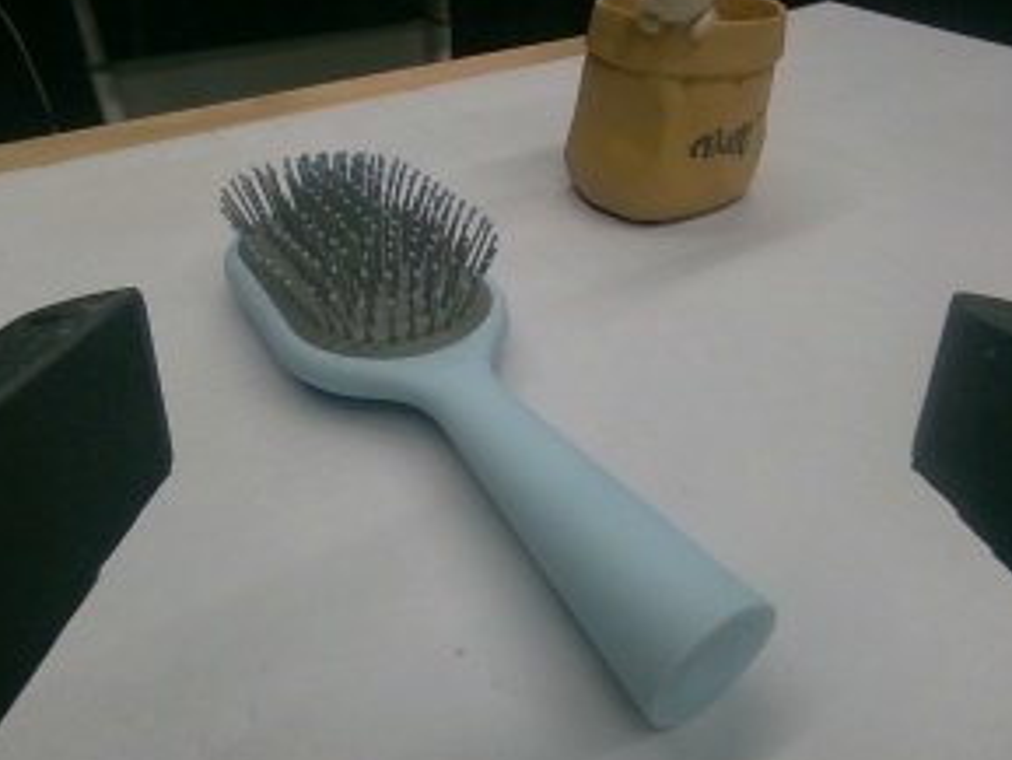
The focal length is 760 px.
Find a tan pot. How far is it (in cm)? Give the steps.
Position in the image: (667, 138)
Edge pixels: (581, 85), (763, 120)
Size in pixels = √((763 - 581)² + (120 - 85)²) = 185 px
Real size ≈ 7.5 cm
Depth = focal length × real size / size in pixels = 760 × 7.5 / 185 = 30.8 cm
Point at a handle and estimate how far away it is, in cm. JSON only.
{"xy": [677, 621], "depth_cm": 13.4}
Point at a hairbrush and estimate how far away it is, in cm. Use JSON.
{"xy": [362, 250], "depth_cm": 23.2}
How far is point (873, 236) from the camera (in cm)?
30.9
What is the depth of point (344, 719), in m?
0.147
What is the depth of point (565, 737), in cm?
14.5
